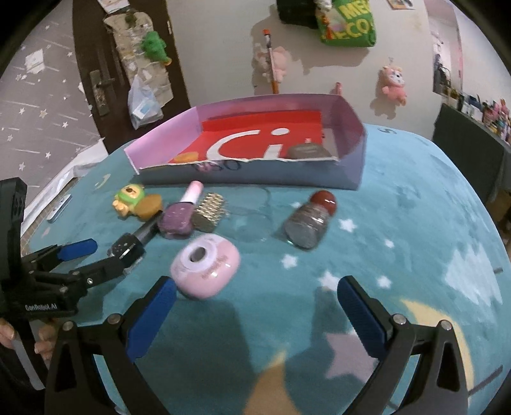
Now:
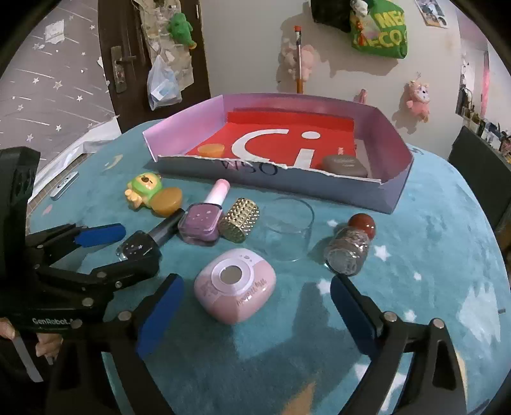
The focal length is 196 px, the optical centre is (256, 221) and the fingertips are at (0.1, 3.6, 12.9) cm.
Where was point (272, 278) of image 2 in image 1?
[235, 255]
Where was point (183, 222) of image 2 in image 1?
[162, 220]
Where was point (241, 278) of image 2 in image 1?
[205, 256]
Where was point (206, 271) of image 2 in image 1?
[178, 255]
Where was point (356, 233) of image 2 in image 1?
[313, 207]
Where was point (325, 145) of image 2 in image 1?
[293, 138]
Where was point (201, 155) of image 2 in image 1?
[175, 162]
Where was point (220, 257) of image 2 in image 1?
[190, 243]
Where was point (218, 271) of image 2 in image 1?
[187, 253]
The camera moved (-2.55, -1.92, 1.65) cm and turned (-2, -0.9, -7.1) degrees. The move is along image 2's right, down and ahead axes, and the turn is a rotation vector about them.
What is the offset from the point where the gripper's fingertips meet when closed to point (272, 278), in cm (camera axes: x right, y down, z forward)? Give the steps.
Same point in image 1: (235, 255)
Lens distortion: small
Corrected for the turn = (235, 255) rotated by (2, 0.9, 7.1) degrees = (235, 245)
Parallax in x = 235 - 272 = -37 px
Pixels from centre = 235 - 256 = -21 px
Depth = (focal length × move right - pixels from centre × move ahead) / parallax = (196 × (-2.55) - (-21) × 1.65) / (-37) = (-499.8 - (-34.65)) / (-37) = -465.15 / (-37) = 12.6 cm
Right of the camera ≈ 1.1 cm
Down from the camera ≈ 3.8 cm
Offset = (right, down, depth) - fingertips = (1.1, 3.8, 12.6) - (0.1, 3.6, 12.9) = (1.0, 0.2, -0.3) cm
Between the fingers? yes
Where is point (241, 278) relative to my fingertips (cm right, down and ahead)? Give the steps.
Same point in image 1: (205, 256)
Lens distortion: small
Corrected for the turn = (205, 256) rotated by (2, 0.9, 7.1) degrees = (205, 243)
Parallax in x = 205 - 241 = -36 px
Pixels from centre = 205 - 256 = -51 px
Depth = (focal length × move right - pixels from centre × move ahead) / parallax = (196 × (-2.55) - (-51) × 1.65) / (-36) = (-499.8 - (-84.15)) / (-36) = -415.65 / (-36) = 11.5 cm
Right of the camera = (x - centre x) × depth / focal length = (241 - 256) × 11.5 / 196 = -0.9 cm
Down from the camera = (y - centre y) × depth / focal length = (278 - 221) × 11.5 / 196 = 3.3 cm
Offset = (right, down, depth) - fingertips = (-0.9, 3.3, 11.5) - (0.1, 3.6, 12.9) = (-1.0, -0.3, -1.4) cm
Between the fingers? yes
